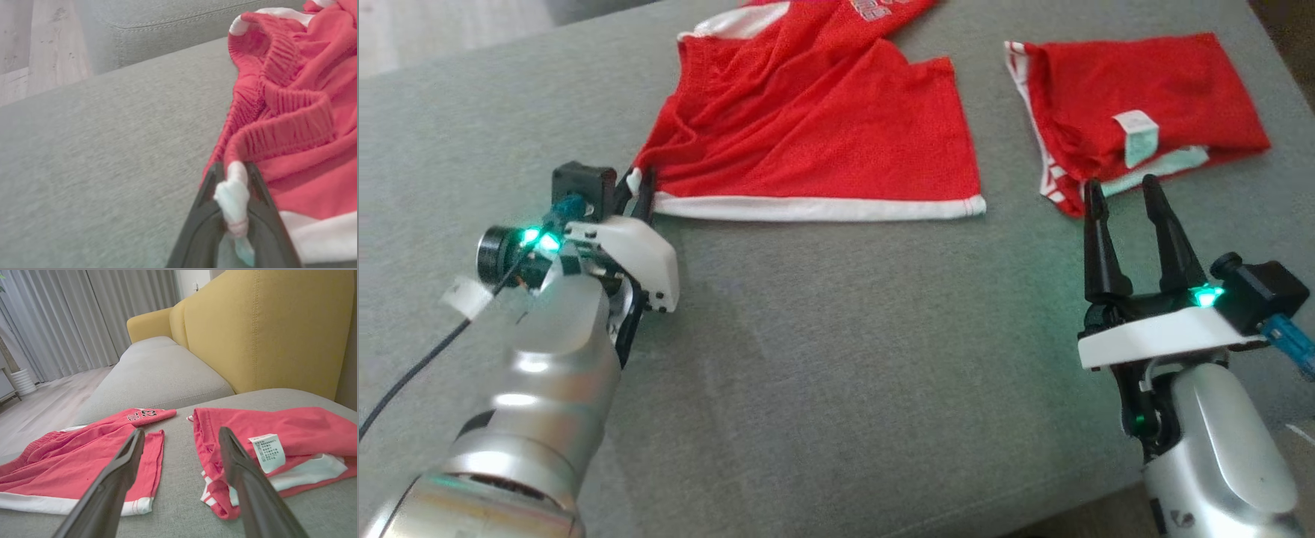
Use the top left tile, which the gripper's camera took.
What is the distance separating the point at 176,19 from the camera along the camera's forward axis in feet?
1.14

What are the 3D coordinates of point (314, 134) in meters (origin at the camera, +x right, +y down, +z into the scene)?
(0.061, 0.000, 0.103)

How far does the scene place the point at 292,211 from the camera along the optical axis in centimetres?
9.2

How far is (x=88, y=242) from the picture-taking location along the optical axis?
0.370ft

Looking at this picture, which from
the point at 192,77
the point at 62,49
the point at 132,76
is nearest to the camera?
the point at 192,77

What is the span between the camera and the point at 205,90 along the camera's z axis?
172 mm

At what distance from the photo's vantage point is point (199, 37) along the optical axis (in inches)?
13.94

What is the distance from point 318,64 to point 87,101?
15.5 cm

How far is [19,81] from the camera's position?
0.92 metres

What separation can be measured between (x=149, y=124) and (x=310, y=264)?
11.4 cm

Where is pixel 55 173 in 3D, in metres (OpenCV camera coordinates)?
(-0.064, 0.021, 0.146)

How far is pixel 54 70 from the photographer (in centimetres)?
93.0

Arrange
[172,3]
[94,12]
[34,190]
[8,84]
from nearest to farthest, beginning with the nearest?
1. [34,190]
2. [172,3]
3. [94,12]
4. [8,84]

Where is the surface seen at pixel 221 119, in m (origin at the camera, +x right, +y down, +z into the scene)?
(0.026, -0.009, 0.148)

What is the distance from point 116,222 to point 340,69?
141 mm

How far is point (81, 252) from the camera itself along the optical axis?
111 mm

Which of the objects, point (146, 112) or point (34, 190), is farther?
point (146, 112)

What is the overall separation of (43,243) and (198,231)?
0.270 ft

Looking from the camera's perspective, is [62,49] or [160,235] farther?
[62,49]

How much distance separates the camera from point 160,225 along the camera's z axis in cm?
11.0

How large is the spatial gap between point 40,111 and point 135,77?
7.0 cm

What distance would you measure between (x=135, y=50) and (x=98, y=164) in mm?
247

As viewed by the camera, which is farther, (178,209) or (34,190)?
(34,190)
